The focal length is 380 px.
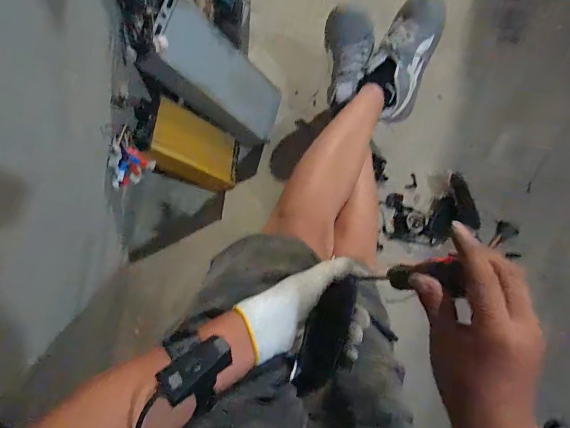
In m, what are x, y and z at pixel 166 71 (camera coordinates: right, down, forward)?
(-0.217, -0.260, 0.654)

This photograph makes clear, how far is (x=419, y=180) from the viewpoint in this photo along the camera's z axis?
0.907 meters

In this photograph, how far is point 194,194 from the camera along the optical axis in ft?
2.499

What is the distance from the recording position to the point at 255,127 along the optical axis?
82.4 centimetres

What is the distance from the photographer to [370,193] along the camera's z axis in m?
0.719

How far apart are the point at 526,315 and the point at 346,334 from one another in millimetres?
229

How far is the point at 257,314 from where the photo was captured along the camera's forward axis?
1.396 feet

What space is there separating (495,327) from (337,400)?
22.4 cm

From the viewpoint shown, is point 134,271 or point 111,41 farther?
point 134,271

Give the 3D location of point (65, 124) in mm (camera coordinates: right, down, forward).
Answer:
(-263, -107, 421)

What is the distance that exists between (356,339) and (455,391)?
6.77 inches

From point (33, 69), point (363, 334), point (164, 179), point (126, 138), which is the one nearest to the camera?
point (33, 69)

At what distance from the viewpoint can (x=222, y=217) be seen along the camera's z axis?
805 mm

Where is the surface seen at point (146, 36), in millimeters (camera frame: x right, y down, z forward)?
(-231, -295, 589)

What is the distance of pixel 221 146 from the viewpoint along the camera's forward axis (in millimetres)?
782

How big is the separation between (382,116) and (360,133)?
122 mm

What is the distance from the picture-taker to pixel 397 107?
0.795m

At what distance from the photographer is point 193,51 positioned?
0.681 metres

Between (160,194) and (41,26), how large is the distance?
406 mm

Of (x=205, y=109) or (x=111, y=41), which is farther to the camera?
(x=205, y=109)

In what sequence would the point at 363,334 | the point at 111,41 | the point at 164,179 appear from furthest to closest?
the point at 164,179
the point at 111,41
the point at 363,334

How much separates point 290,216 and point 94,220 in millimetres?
304

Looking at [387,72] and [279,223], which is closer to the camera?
[279,223]
